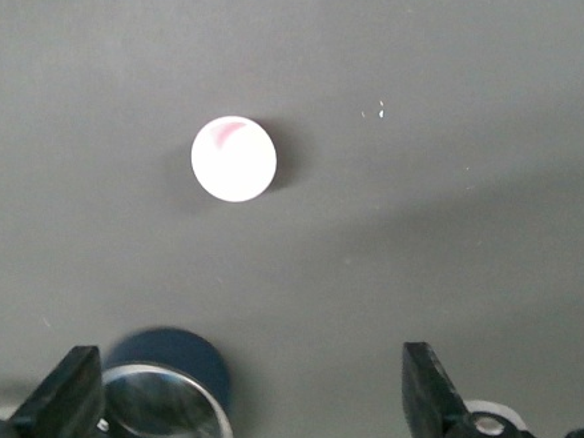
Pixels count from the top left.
Relative to my fingers, the pink cup at (233, 157) is on my left.
In the gripper's forward direction, the gap from the tips to the pink cup at (233, 157) measures 33.1 centimetres.
